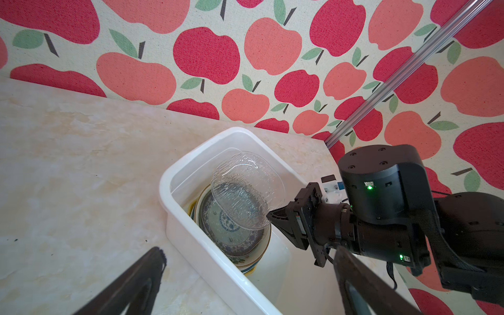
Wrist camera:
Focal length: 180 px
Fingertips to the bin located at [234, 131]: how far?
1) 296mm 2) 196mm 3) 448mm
1
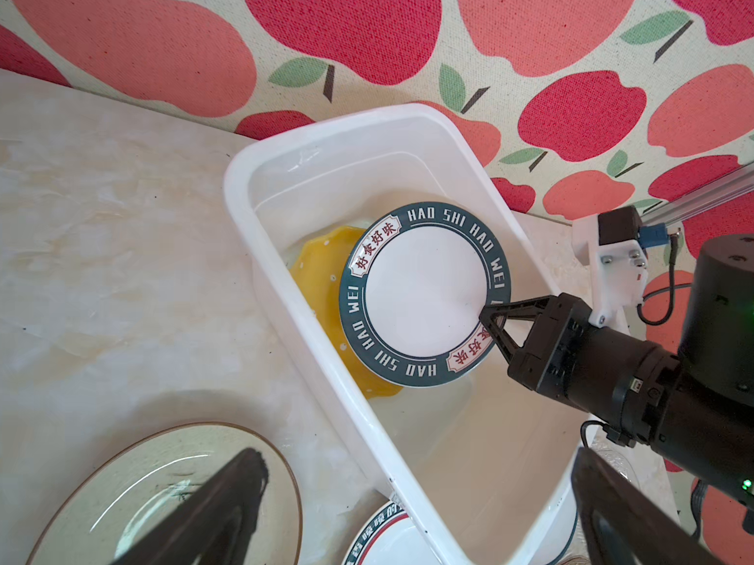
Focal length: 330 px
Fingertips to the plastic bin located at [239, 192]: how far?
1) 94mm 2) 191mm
2
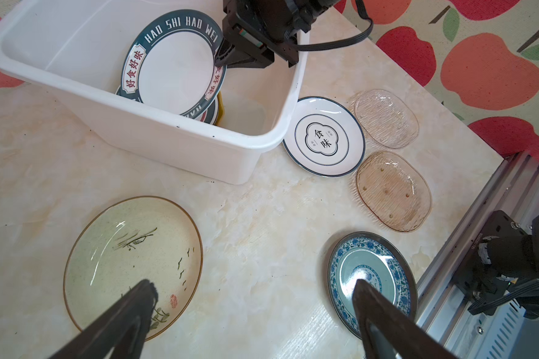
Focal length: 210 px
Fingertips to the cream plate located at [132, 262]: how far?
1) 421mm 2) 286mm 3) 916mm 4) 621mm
2
